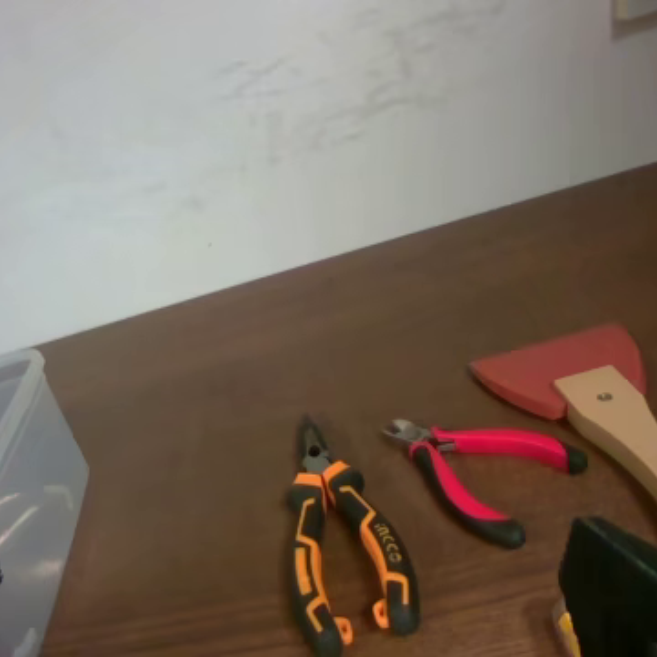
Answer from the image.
As seen from the camera, a string stretched from the wooden handle to the gripper would run in which direction, left or right?
Answer: Left.
Would cropping away the right half of this picture keep the wooden handle in view?
Answer: No.
